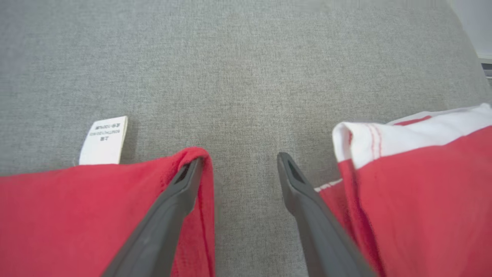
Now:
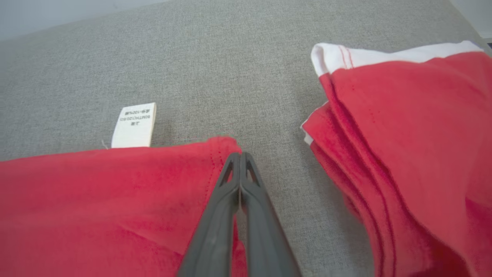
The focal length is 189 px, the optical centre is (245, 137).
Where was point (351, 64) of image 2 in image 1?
[379, 153]
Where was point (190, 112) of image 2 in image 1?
[168, 146]
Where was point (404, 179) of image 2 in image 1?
out of view
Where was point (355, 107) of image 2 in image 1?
[376, 219]
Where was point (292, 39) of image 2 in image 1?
[300, 59]
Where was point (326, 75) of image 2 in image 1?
[348, 163]
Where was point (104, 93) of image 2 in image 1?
[55, 103]
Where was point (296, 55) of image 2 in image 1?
[302, 83]
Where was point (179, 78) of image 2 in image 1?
[156, 94]
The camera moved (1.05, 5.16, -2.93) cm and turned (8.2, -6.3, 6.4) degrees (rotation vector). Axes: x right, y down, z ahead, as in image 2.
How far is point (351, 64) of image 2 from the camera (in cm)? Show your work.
Same point in image 1: (379, 153)
Lens distortion: small
With the camera's turn undone = (379, 153) rotated by (-8.2, 6.3, -6.4) degrees = (419, 165)
Shift in y = 165 - 64 = 101 px
Pixels from centre = 165 - 137 = 28 px
Depth = (focal length × move down - pixels from centre × move ahead) / shift = (189 × 5.16 - 28 × (-2.93)) / 101 = (975.24 - (-82.04)) / 101 = 1057.28 / 101 = 10.5 cm
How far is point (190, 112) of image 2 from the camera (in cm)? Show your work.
Same point in image 1: (168, 146)
Lens distortion: small
With the camera's turn undone = (168, 146) rotated by (-8.2, 6.3, -6.4) degrees = (193, 180)
Shift in y = 180 - 112 = 68 px
Pixels from centre = 180 - 137 = 43 px
Depth = (focal length × move down - pixels from centre × move ahead) / shift = (189 × 5.16 - 43 × (-2.93)) / 68 = (975.24 - (-125.99)) / 68 = 1101.23 / 68 = 16.2 cm
